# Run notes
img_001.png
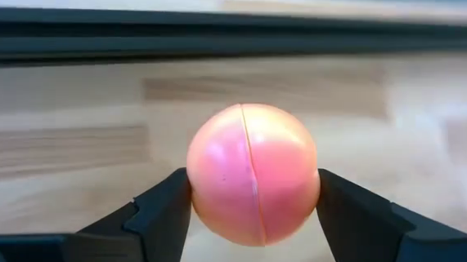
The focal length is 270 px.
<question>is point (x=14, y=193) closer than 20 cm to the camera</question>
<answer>Yes.</answer>
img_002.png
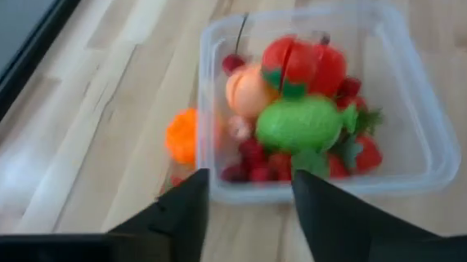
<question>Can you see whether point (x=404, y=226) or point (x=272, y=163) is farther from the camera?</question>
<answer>Point (x=272, y=163), by depth.</answer>
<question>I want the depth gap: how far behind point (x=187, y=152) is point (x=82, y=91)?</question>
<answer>That's about 9 cm.</answer>
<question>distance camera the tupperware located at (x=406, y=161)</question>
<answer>Around 24 cm.</answer>
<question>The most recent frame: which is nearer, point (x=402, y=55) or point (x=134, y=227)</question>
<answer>Point (x=134, y=227) is closest.</answer>
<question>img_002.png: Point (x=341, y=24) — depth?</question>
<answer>I'd say 32 cm.</answer>
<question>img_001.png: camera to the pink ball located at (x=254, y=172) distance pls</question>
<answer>It's about 8 cm away.</answer>
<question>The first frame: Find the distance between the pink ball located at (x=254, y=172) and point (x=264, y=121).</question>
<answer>Just about 2 cm.</answer>
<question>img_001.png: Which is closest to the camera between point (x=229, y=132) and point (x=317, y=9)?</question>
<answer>Point (x=229, y=132) is in front.</answer>
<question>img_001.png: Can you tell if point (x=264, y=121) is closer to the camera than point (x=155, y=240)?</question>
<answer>No.</answer>
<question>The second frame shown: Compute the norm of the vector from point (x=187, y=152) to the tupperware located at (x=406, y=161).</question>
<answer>It's about 19 cm.</answer>
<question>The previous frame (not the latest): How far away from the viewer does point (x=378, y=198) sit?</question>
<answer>Approximately 8 cm.</answer>
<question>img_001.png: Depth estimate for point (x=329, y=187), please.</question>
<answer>Looks like 9 cm.</answer>
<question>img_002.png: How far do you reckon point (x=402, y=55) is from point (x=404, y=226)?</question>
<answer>29 cm or so.</answer>
